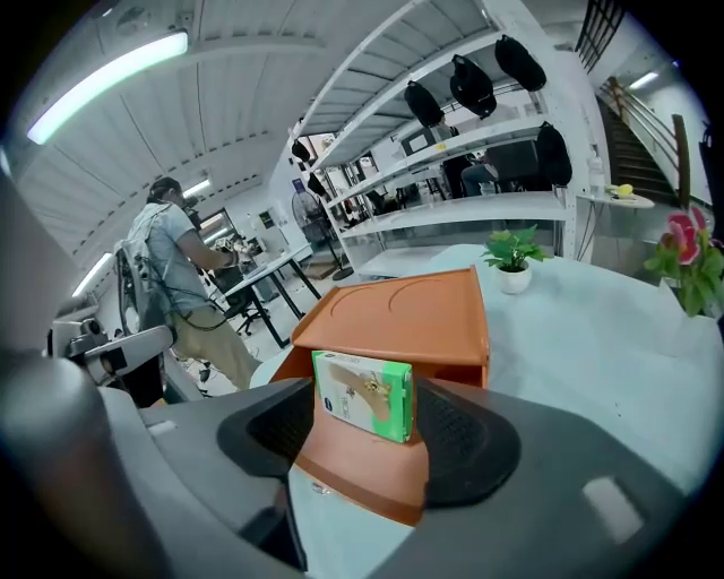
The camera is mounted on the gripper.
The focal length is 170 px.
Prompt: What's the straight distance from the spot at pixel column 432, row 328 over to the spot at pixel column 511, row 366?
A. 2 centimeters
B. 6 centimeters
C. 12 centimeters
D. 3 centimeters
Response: C.

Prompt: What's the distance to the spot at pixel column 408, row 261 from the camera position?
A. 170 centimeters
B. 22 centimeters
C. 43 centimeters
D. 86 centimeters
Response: A.

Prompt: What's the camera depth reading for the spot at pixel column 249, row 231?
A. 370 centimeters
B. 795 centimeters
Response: A.

